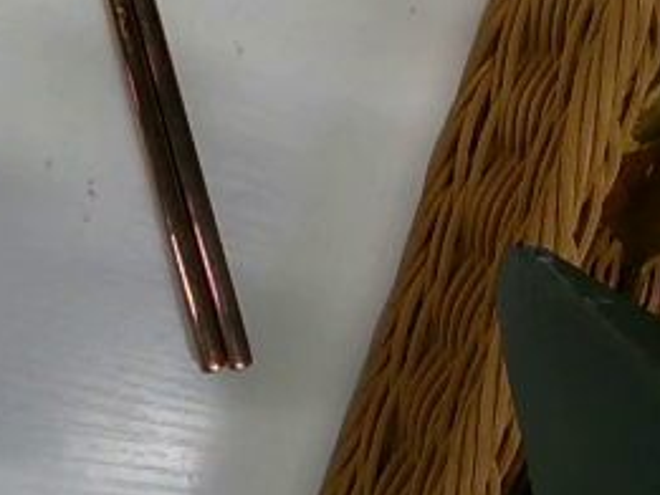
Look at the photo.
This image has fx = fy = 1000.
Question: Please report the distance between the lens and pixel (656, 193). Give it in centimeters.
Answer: 27.3

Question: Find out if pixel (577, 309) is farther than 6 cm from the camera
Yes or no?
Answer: yes

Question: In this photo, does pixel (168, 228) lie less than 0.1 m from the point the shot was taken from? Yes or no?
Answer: no

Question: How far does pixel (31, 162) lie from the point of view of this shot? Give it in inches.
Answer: 8.8

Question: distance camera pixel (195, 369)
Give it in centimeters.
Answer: 25.7

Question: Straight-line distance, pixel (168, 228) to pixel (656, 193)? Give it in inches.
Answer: 5.2

